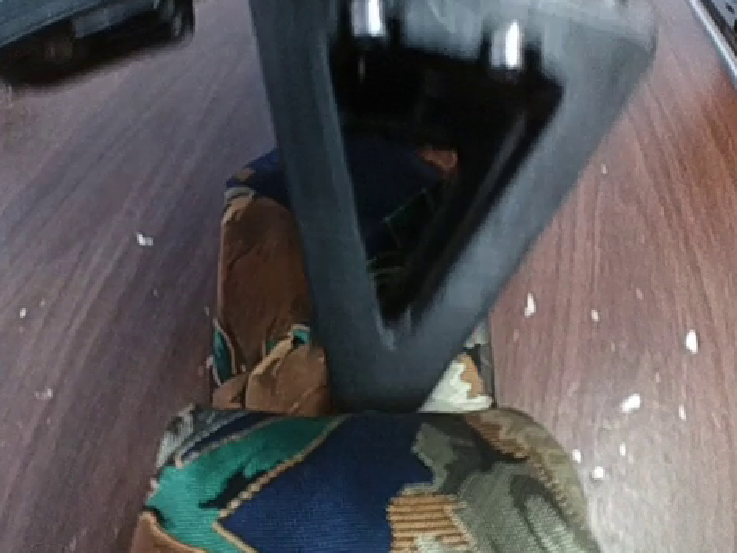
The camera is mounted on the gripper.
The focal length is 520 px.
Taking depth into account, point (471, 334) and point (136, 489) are 9.3 cm apart.
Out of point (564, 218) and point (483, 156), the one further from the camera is point (564, 218).
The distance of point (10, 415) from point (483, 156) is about 14.5 cm.
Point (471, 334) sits 8.2 cm from the camera.
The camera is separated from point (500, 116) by 8.0 cm.
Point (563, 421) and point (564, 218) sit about 7.4 cm from each other.
